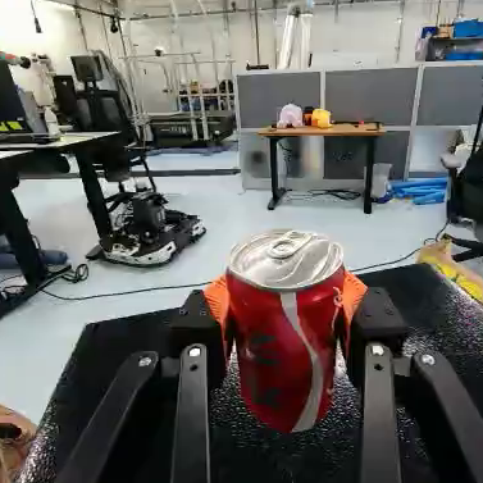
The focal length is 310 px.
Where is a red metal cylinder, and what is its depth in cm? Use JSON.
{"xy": [285, 276], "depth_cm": 13.7}
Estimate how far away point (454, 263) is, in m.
1.455
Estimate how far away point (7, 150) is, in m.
1.565
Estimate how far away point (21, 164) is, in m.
1.482
